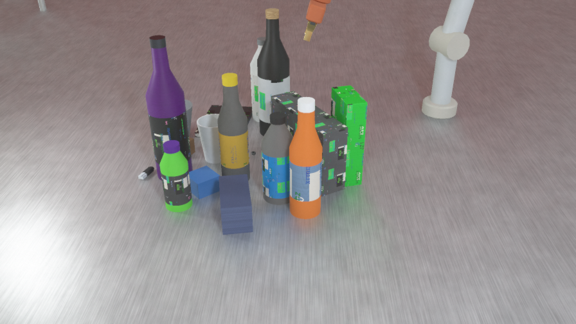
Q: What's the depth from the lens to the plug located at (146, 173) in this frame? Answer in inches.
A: roughly 44.7 inches
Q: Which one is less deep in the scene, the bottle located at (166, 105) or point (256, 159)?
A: the bottle located at (166, 105)
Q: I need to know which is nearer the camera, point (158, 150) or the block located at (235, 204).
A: the block located at (235, 204)
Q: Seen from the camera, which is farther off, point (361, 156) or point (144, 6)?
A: point (144, 6)
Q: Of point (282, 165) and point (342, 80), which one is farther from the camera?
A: point (342, 80)
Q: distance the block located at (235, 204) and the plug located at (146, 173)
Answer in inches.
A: roughly 11.4 inches
